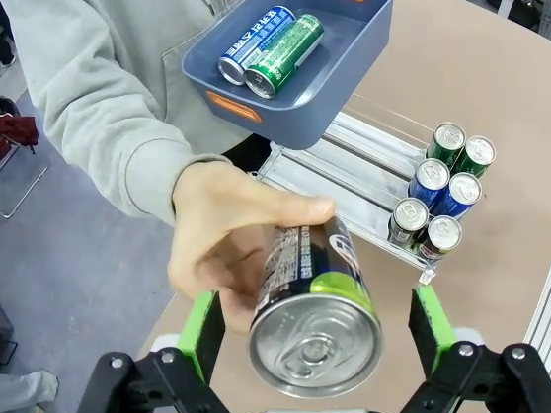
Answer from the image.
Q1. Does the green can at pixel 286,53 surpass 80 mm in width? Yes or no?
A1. no

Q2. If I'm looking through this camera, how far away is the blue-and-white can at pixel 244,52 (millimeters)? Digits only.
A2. 448

